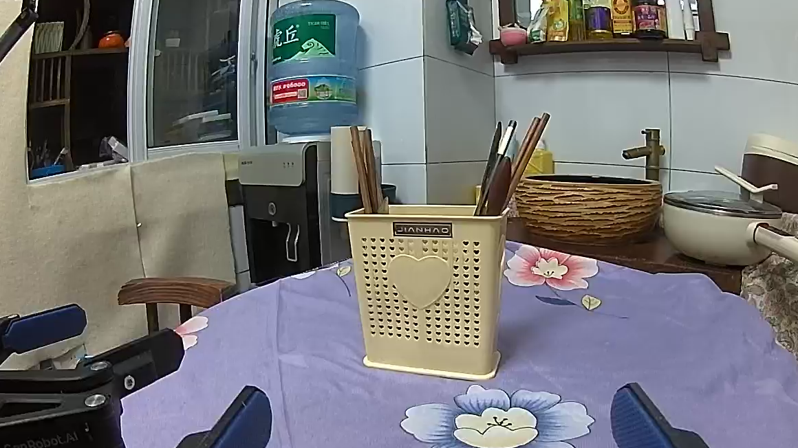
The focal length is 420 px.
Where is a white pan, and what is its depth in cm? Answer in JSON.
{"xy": [713, 226], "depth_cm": 69.0}
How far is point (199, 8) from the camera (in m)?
0.993
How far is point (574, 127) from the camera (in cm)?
125.6
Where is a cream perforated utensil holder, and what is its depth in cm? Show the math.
Location: (426, 263)
Opposite edges: (356, 287), (498, 294)
Span in pixels = sqrt((498 - 356)^2 + (294 - 287)^2) = 142 px
True span: about 13.3 cm
Distance = focal length * true span / span in pixels = 420 * 13.3 / 142 = 39.3 cm
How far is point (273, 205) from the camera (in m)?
1.077
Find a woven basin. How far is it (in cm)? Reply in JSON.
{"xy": [560, 207], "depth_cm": 90.8}
